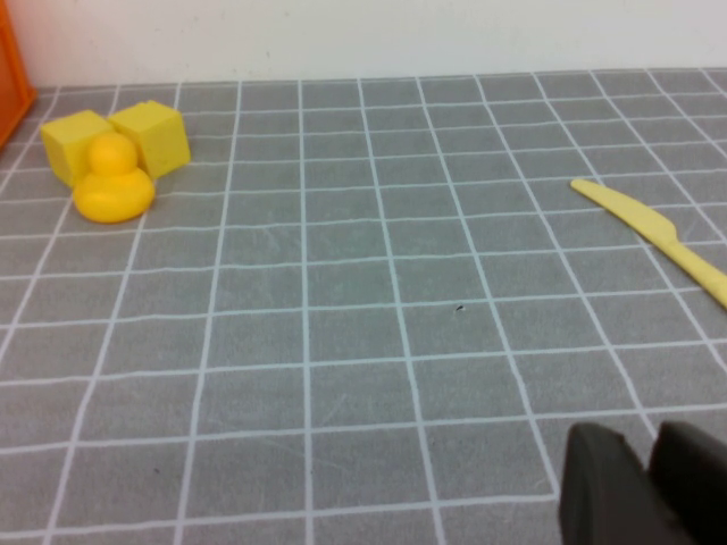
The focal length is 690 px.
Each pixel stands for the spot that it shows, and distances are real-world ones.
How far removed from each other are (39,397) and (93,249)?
0.116m

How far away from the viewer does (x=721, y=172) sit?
500 millimetres

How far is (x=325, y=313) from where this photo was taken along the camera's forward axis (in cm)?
37.1

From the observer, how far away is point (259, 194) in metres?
0.464

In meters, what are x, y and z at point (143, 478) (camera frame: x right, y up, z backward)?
(-0.091, -0.080, -0.289)

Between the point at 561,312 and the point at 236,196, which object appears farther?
the point at 236,196

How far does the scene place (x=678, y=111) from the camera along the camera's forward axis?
0.574m

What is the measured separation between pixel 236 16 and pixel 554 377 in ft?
1.309

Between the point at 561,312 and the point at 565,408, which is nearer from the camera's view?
the point at 565,408

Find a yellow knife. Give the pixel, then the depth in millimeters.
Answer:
[659, 237], 432 millimeters

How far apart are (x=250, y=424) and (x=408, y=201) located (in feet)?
0.680

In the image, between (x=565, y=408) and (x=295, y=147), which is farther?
(x=295, y=147)

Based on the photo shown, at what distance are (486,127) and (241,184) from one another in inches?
7.97

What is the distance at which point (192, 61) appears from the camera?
585 mm

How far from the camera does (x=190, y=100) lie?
1.873ft

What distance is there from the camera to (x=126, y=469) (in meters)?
0.292

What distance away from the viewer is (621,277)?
1.322ft

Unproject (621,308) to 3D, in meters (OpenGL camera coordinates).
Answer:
(0.144, -0.011, -0.382)
